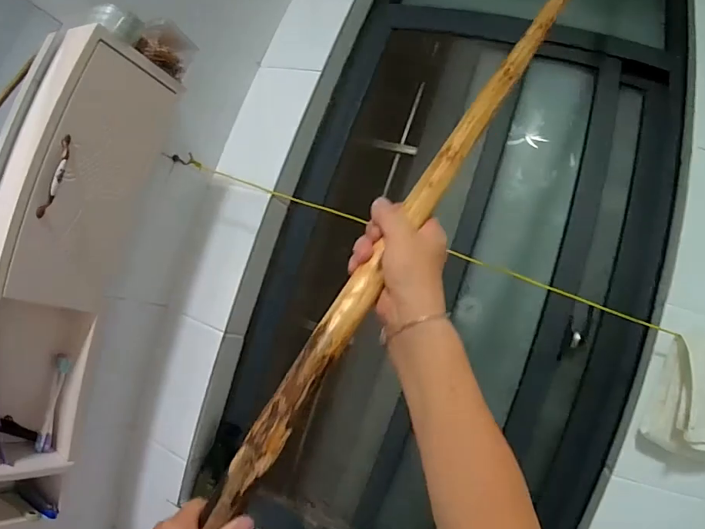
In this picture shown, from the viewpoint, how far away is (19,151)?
1.808ft

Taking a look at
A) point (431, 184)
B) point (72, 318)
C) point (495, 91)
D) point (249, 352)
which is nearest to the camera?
point (431, 184)

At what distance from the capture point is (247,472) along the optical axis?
331mm

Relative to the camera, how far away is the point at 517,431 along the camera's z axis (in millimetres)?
805

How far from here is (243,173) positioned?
974mm

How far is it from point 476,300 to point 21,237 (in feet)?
2.53

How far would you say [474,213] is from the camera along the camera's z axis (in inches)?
35.06

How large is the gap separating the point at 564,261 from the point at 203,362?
0.73 m

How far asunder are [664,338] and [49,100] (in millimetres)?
1003

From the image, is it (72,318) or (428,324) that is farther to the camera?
(72,318)

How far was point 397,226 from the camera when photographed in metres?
0.40

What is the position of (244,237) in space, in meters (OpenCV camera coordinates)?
(-0.216, -0.055, 0.931)

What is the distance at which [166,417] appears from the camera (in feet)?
3.00

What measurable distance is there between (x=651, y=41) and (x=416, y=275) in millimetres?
907

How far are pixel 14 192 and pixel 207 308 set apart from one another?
1.564 feet

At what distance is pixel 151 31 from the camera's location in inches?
25.65

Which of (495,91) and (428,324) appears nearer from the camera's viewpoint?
(428,324)

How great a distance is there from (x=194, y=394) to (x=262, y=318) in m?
0.23

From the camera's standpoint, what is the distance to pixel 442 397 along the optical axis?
0.35m

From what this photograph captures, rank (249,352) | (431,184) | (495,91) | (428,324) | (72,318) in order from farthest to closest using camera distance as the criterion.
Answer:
(249,352), (72,318), (495,91), (431,184), (428,324)

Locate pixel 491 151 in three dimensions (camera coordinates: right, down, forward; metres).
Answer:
(0.276, -0.228, 0.901)

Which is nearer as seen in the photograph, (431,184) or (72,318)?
(431,184)

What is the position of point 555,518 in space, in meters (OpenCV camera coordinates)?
(0.383, 0.484, 0.748)
